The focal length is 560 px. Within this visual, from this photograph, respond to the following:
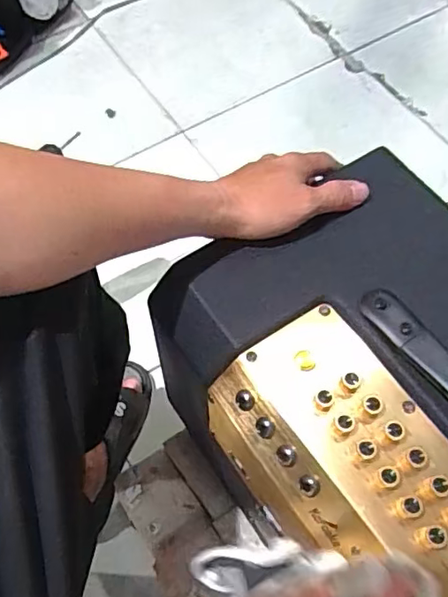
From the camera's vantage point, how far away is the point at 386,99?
1177 millimetres

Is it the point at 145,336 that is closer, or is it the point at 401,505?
the point at 401,505

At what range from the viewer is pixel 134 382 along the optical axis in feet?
2.645

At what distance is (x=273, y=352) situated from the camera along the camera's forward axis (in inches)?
16.42

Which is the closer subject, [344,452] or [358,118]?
[344,452]

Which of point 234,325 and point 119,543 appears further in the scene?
point 119,543

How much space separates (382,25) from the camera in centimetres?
133.6

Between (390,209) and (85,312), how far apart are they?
25.9 centimetres

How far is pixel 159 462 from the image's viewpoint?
680 millimetres

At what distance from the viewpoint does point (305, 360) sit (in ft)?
1.351

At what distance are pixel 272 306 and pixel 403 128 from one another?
833mm

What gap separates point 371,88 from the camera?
1.197 metres

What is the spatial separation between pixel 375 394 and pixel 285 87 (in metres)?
0.933

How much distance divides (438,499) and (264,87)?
1036 millimetres

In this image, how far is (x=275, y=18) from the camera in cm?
127.6

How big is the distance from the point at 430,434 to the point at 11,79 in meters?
1.115

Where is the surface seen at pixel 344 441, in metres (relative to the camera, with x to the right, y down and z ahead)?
(0.079, 0.099, 0.377)

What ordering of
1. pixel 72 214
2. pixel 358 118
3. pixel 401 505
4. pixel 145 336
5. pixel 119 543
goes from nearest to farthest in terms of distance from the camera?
pixel 72 214 < pixel 401 505 < pixel 119 543 < pixel 145 336 < pixel 358 118

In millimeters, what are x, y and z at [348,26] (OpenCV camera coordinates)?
(266, -588, 1329)

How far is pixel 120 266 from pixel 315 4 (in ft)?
2.761

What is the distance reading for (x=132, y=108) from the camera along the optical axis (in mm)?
1151

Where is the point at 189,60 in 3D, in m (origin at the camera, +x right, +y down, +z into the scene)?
(-0.080, -0.489, 1.230)

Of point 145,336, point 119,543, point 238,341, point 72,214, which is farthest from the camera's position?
point 145,336
